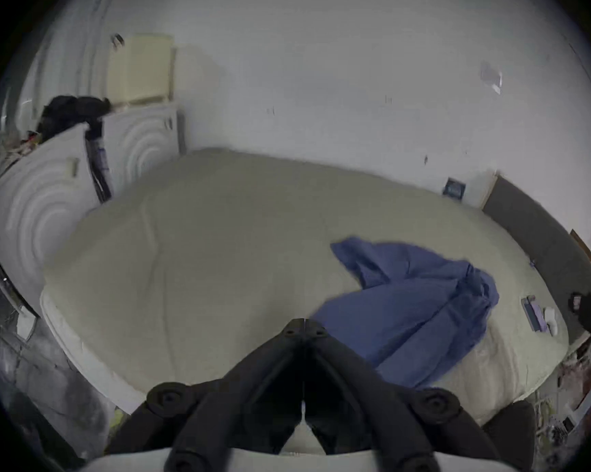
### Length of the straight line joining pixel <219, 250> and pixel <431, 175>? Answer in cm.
Around 127.1 cm

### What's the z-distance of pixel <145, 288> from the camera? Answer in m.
Around 0.300 m

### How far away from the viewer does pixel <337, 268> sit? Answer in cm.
Around 39.5 cm

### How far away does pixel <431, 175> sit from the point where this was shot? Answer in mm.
Around 1004 mm

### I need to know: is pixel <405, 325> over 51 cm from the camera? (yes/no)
No

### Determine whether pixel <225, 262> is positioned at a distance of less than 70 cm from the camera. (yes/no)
Yes

